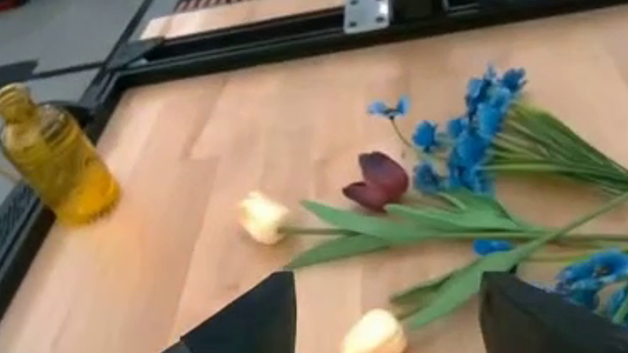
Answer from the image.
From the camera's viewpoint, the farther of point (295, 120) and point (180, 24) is point (180, 24).
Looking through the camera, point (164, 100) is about 63.9 centimeters away.
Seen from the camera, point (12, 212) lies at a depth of 51.9 centimeters.
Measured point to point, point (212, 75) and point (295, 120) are 16.1 centimeters apart.
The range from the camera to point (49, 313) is 43.5 centimeters.
